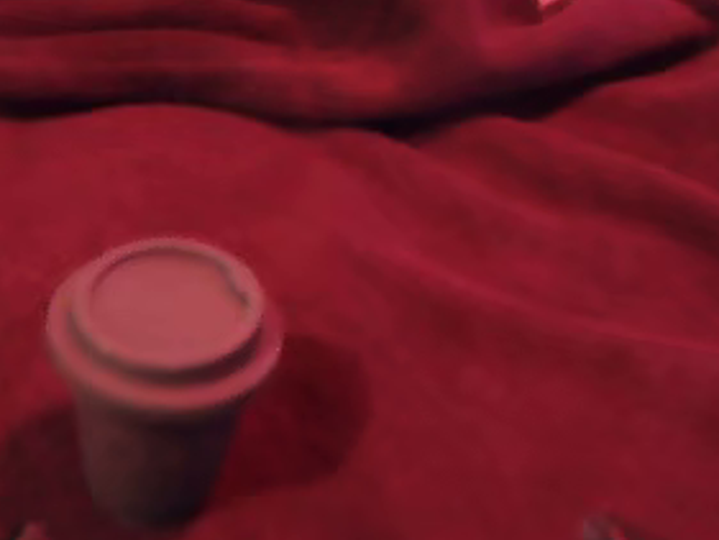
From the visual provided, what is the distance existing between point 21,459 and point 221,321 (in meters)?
0.050

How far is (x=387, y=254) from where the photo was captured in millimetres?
254

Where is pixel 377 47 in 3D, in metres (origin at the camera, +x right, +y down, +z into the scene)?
(0.004, -0.057, 0.301)

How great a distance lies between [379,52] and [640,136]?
7.1cm

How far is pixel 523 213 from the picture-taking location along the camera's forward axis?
277mm

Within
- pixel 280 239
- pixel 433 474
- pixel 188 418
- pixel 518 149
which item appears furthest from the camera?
pixel 518 149

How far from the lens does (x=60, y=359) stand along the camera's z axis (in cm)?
16.6

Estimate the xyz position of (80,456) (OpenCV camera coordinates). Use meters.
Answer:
(-0.049, 0.033, 0.198)

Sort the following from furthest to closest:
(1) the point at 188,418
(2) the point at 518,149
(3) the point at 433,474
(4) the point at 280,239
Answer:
(2) the point at 518,149 > (4) the point at 280,239 > (3) the point at 433,474 > (1) the point at 188,418

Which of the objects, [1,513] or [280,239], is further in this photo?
[280,239]

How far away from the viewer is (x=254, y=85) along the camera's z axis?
29.3 cm

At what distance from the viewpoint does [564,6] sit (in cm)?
32.4

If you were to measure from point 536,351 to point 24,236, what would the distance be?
0.110m

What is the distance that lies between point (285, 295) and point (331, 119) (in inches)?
2.76

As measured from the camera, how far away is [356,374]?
0.735 ft

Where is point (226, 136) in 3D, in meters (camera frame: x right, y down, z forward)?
(-0.033, -0.033, 0.286)

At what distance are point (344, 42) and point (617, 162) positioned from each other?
7.7cm

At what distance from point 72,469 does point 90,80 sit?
12.2 centimetres

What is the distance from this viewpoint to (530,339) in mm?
240

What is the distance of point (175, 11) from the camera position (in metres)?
0.302

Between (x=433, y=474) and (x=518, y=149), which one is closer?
(x=433, y=474)

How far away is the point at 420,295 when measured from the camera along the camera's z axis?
9.65 inches

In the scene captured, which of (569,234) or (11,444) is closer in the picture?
(11,444)
